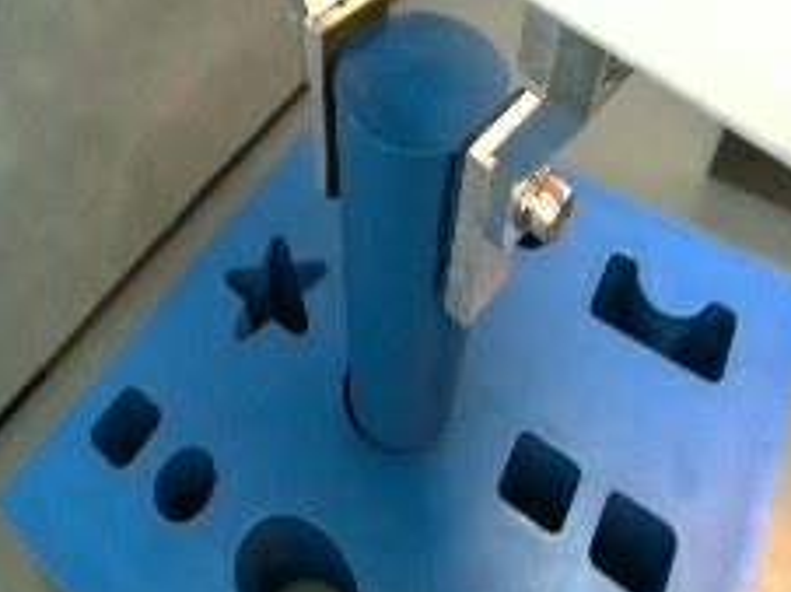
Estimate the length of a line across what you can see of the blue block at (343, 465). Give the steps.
True span ≈ 25.1 cm
Opposite edges: (53, 427), (764, 522)
Span in the image = √((764 - 53)² + (522 - 427)²) = 717 px
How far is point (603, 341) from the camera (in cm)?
21.0
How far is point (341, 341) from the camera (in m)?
0.220
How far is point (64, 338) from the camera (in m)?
0.302
